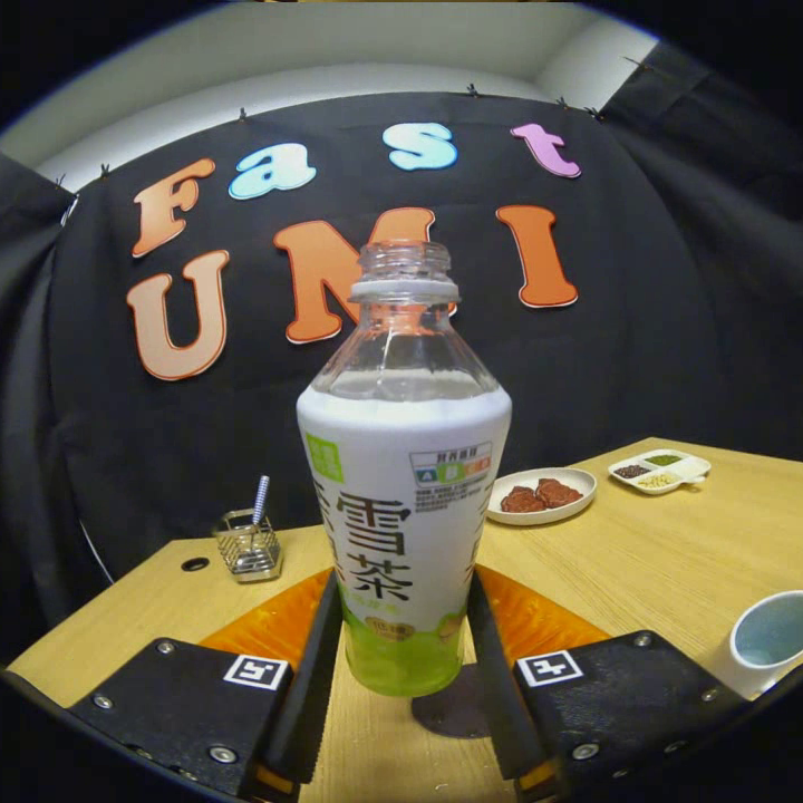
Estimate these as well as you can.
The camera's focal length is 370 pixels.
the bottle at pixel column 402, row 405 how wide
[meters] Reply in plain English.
The bottle at pixel column 402, row 405 measures 0.049 meters across.
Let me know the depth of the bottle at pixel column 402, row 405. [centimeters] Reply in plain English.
The estimated depth of the bottle at pixel column 402, row 405 from the camera is 8.0 centimeters.
